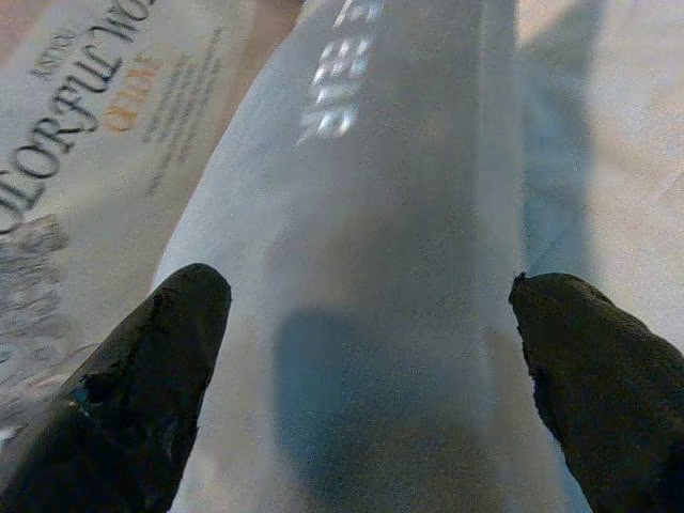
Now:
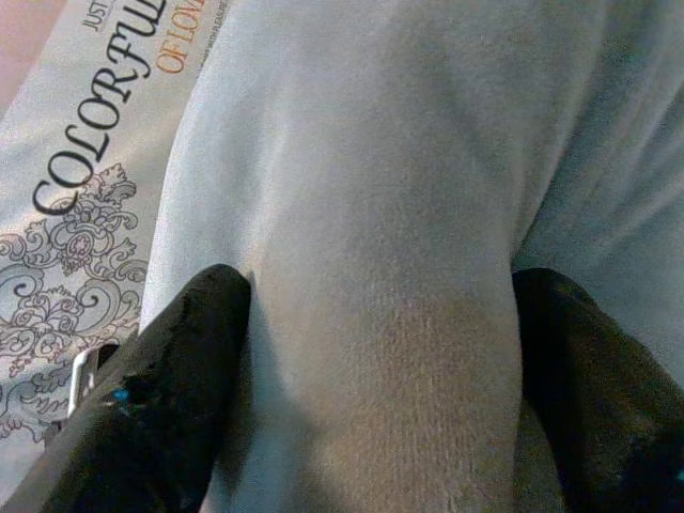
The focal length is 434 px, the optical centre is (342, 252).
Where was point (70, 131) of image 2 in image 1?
[2, 177]
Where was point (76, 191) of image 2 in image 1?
[2, 239]
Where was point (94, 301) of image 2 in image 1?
[5, 358]
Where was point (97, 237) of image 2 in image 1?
[17, 289]
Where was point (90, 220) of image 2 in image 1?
[11, 271]
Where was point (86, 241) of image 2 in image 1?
[4, 291]
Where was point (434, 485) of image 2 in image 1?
out of view
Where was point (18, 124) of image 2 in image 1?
out of view
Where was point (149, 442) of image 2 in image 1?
on the gripper
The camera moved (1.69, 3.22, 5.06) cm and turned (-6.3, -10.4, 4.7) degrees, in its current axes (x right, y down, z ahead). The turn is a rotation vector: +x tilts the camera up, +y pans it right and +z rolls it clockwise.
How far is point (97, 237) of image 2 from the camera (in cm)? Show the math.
In image 1: (17, 289)
Lens distortion: small
With the camera's turn undone = (17, 289) rotated by (6.3, 10.4, -4.7) degrees = (129, 260)
Parallax in x = 129 - 97 = 32 px
Pixels from centre = 129 - 342 = -213 px
Depth = (focal length · move right - pixels from centre · move ahead) / parallax = (434 · 1.69 - (-213) · 5.06) / 32 = (733.46 - (-1077.78)) / 32 = 1811.24 / 32 = 56.6 cm
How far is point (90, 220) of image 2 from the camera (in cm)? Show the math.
In image 1: (11, 271)
Lens distortion: small
With the camera's turn undone = (11, 271) rotated by (6.3, 10.4, -4.7) degrees = (122, 245)
Parallax in x = 122 - 90 = 32 px
Pixels from centre = 122 - 342 = -220 px
Depth = (focal length · move right - pixels from centre · move ahead) / parallax = (434 · 1.69 - (-220) · 5.06) / 32 = (733.46 - (-1113.2)) / 32 = 1846.66 / 32 = 57.7 cm
